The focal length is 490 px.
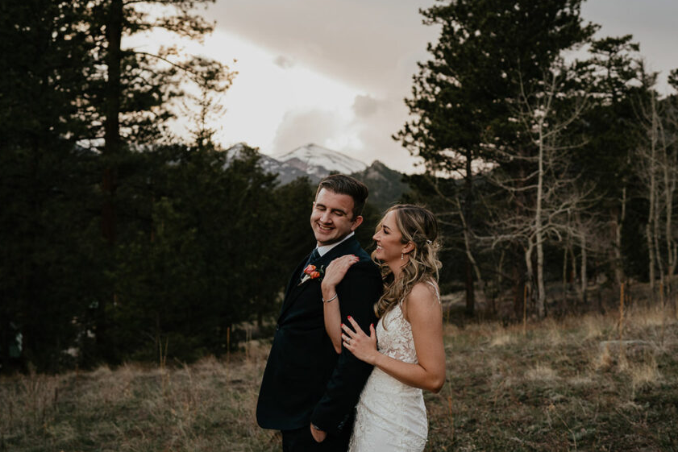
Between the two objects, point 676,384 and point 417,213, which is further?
point 676,384

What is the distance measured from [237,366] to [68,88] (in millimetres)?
6792

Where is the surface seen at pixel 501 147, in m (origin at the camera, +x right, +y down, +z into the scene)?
(5.00, -2.39, 14.96)

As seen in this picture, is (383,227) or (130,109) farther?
(130,109)

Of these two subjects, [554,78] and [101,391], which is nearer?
[101,391]

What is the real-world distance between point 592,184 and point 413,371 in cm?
1681

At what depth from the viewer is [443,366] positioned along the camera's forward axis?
2.04m

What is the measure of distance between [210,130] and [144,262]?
3.61 m

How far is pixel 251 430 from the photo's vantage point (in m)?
5.00

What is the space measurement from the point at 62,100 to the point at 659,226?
2789 centimetres

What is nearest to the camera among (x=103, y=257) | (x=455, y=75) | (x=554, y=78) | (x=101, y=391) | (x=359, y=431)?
(x=359, y=431)

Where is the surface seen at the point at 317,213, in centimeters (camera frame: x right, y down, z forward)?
(-10, -6, 233)

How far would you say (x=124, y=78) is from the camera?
12104mm

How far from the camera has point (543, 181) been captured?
15718 mm

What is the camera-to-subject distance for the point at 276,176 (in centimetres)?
2456

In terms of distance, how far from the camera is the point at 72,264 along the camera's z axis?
10068mm

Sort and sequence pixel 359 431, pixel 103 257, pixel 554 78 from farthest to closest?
pixel 554 78, pixel 103 257, pixel 359 431

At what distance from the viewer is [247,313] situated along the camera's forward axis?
10499mm

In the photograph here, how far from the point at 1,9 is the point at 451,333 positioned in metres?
11.4

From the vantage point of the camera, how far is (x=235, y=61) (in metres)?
13.3

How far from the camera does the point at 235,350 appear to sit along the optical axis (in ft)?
35.6

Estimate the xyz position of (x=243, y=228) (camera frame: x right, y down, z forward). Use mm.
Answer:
(-2096, 58, 10759)

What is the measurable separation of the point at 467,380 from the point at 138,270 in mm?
6512
